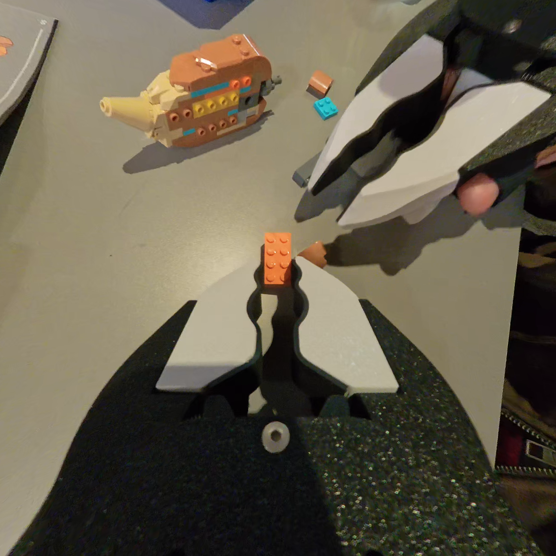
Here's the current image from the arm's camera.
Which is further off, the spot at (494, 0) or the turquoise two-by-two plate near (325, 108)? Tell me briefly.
The turquoise two-by-two plate near (325, 108), it's more distant.
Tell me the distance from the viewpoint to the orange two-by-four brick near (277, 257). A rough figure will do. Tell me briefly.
5 inches, roughly.
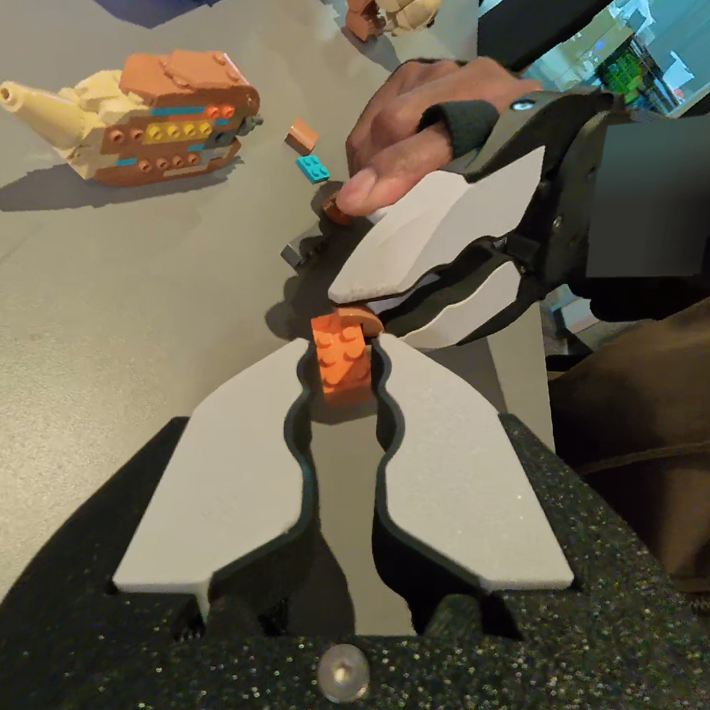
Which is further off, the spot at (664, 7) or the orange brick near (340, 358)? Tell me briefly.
The spot at (664, 7), it's more distant.
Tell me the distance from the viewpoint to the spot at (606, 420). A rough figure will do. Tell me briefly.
11 inches, roughly.
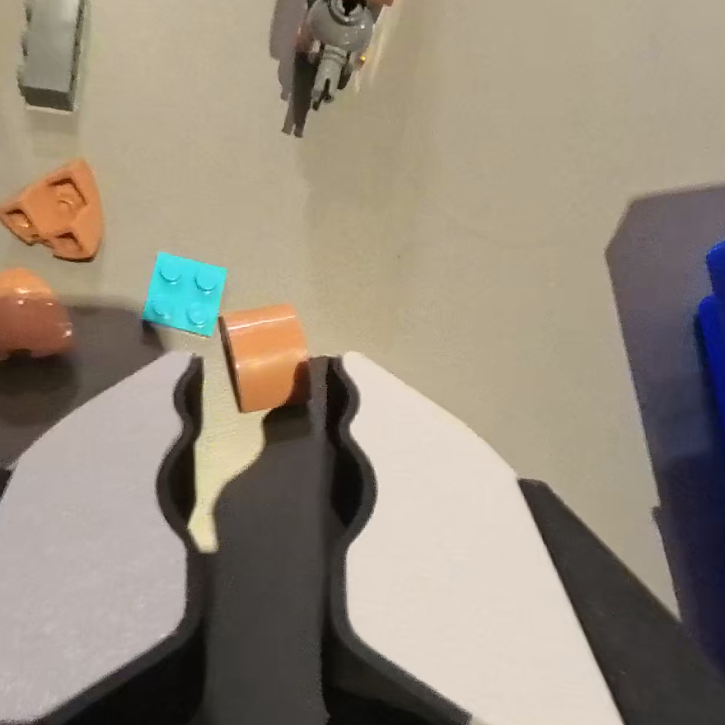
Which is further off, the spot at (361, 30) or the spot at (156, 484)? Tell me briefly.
The spot at (361, 30), it's more distant.
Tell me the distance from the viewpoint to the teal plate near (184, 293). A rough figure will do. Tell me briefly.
6 inches, roughly.
